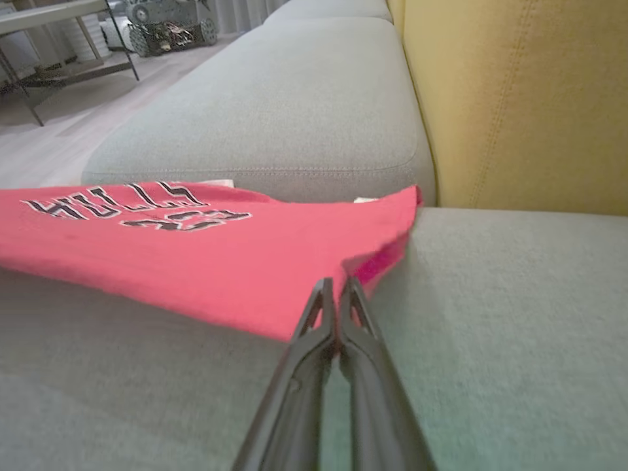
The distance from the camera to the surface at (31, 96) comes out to 2.18 m.
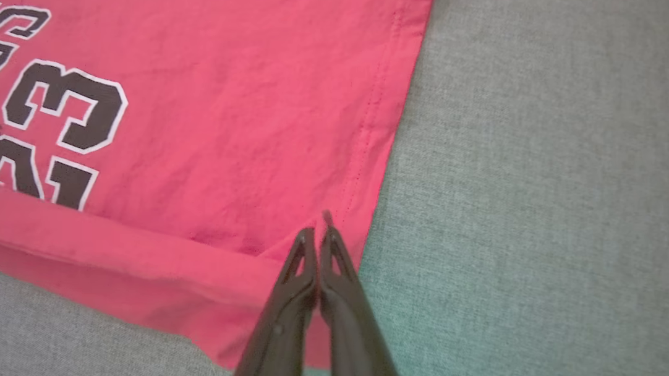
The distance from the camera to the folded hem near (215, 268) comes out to 0.12 m.
